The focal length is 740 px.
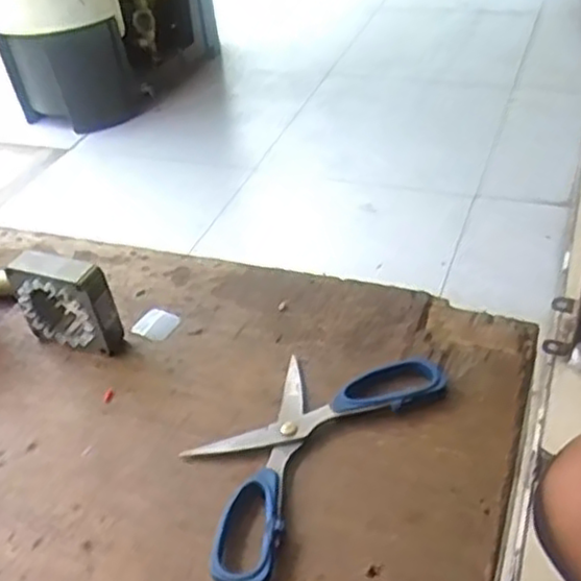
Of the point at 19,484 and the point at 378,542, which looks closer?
the point at 378,542

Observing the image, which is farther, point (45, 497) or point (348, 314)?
point (348, 314)

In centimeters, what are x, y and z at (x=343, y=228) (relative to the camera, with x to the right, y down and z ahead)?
(13.3, -15.3, 183.5)

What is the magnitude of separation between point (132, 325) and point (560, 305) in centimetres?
83.4

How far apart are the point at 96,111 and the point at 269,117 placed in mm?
603

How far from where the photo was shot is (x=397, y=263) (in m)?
1.761

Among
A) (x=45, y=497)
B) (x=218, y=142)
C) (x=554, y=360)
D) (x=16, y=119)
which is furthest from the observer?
(x=16, y=119)

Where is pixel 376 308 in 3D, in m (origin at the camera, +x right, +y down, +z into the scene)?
(0.067, 0.014, 0.577)

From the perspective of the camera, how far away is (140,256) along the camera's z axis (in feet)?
2.193

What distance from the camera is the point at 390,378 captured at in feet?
1.668

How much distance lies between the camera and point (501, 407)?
1.599 feet

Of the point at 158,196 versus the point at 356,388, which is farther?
the point at 158,196

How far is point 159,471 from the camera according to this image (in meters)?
0.480

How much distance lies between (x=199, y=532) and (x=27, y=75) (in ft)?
7.294

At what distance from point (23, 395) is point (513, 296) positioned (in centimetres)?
128.9

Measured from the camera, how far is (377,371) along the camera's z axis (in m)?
0.511

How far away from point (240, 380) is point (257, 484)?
3.72 inches

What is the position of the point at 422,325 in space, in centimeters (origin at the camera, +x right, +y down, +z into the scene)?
(10.0, 2.7, 55.7)

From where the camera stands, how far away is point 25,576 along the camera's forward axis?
436 millimetres

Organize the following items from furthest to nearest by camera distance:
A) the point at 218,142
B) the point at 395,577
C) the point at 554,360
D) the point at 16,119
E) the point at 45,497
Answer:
the point at 16,119, the point at 218,142, the point at 554,360, the point at 45,497, the point at 395,577

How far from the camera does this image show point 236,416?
0.508 metres

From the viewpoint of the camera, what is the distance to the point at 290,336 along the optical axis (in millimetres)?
567

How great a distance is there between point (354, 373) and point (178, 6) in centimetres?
234.9
